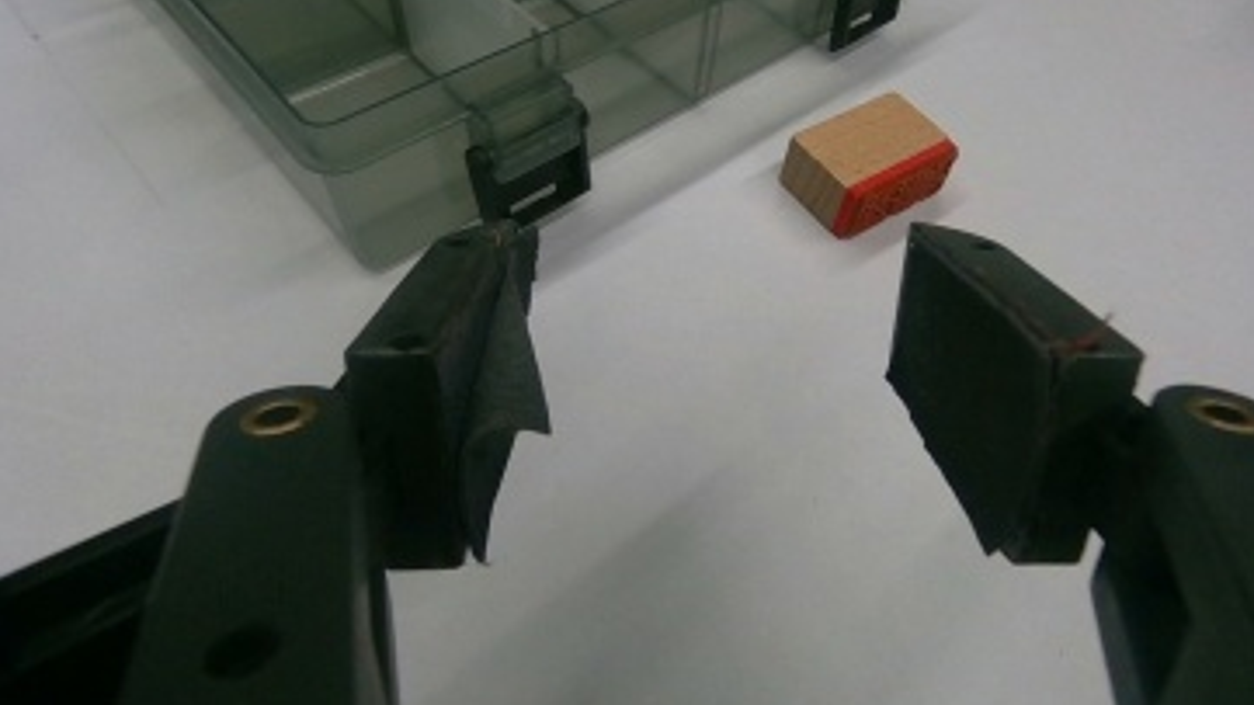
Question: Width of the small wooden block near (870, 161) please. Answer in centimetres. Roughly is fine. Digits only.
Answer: 3

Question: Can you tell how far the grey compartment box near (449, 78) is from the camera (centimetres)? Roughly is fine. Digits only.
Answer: 14

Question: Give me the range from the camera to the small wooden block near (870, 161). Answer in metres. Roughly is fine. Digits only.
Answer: 0.18

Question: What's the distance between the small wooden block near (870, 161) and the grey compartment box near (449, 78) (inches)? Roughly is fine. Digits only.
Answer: 4

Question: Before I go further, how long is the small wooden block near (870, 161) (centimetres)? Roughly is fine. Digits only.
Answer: 4

